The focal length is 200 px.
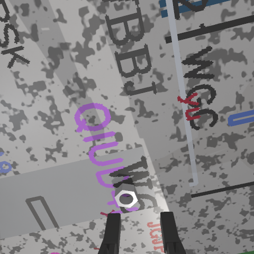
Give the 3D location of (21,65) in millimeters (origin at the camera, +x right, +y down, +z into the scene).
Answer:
(-52, -31, 100)

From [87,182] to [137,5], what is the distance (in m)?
0.102

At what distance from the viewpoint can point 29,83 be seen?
0.339 ft

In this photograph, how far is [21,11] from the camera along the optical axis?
9.2cm

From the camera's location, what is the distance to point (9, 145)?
117 mm

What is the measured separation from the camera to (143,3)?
0.089m

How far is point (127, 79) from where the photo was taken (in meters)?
0.102

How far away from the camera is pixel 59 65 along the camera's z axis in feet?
0.328

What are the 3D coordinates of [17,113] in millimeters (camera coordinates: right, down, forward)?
(-59, -7, 110)

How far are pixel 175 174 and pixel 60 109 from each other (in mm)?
79

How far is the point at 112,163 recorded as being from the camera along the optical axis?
0.120m

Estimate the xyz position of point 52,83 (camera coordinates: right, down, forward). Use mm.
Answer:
(-38, -23, 103)

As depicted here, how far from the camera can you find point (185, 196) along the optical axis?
12.9 cm

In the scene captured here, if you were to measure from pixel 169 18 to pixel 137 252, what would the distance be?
0.519 feet

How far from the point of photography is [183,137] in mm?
113

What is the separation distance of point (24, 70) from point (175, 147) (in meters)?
0.092
